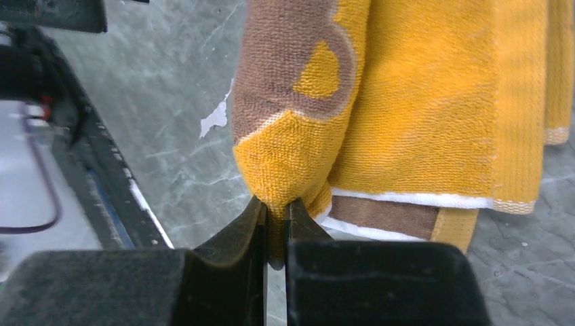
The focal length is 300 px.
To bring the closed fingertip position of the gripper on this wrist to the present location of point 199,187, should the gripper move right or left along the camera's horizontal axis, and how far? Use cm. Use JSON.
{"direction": "left", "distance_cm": 7.0}

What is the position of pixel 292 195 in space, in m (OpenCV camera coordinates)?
(0.000, 0.014, 0.123)

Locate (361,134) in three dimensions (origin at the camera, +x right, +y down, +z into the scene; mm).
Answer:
(34, -13, 146)

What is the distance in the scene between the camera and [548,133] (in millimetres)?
114

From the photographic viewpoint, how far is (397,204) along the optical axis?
0.502ft

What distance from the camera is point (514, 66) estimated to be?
110mm

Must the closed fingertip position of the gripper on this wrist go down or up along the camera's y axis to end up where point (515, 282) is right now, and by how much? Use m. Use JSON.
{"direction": "down", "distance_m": 0.035}

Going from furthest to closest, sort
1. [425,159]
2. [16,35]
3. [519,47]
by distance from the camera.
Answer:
1. [16,35]
2. [425,159]
3. [519,47]

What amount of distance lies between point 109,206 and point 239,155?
0.264 m

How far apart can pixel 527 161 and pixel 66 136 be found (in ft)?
1.406

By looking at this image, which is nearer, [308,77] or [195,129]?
[308,77]

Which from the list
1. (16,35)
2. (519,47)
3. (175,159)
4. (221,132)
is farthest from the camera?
(16,35)

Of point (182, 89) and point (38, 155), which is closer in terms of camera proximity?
point (182, 89)

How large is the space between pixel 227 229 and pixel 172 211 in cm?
19.2

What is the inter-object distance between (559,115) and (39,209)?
1.927ft

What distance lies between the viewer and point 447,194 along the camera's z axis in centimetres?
13.1

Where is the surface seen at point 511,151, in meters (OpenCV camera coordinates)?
(0.086, -0.004, 0.114)

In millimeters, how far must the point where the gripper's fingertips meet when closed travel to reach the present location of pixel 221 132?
92

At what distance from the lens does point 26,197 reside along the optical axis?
461mm

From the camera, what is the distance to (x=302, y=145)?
0.118m

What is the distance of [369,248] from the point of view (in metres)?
0.034

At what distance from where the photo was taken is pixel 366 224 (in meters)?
0.164

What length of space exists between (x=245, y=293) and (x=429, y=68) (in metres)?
0.114

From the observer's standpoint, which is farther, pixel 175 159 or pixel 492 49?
pixel 175 159

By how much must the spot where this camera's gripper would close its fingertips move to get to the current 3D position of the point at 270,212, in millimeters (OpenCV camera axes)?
(-4, 3, -26)

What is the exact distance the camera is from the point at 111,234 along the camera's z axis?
320 mm

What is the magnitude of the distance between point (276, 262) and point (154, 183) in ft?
0.635
